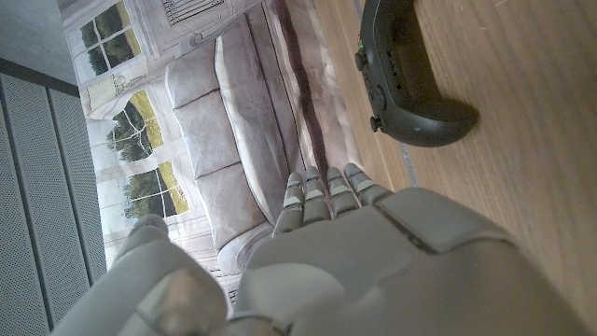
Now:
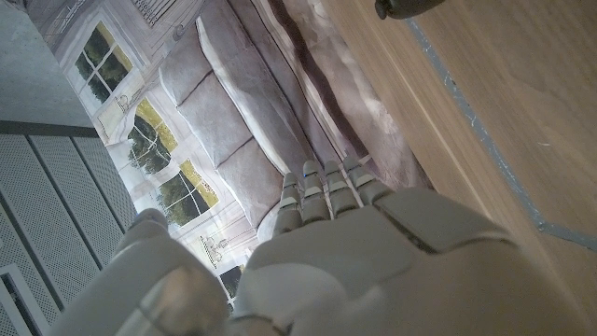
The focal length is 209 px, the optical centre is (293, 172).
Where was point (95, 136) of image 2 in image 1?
[75, 95]
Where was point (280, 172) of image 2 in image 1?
[257, 202]
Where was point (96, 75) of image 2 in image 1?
[99, 47]
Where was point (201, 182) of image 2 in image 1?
[176, 187]
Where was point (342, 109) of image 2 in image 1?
[329, 161]
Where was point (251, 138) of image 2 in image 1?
[238, 162]
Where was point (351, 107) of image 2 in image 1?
[337, 162]
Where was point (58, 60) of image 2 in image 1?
[63, 17]
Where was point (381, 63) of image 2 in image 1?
[369, 141]
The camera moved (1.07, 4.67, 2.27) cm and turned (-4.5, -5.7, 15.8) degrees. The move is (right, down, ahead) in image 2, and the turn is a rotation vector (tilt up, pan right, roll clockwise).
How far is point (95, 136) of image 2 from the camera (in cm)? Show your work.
In image 1: (75, 95)
Lens distortion: small, but non-square pixels can throw off triangulation
Depth ≈ 153.3 cm
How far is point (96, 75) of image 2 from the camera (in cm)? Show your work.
In image 1: (99, 47)
Lens distortion: small, but non-square pixels can throw off triangulation
Depth ≈ 71.8 cm
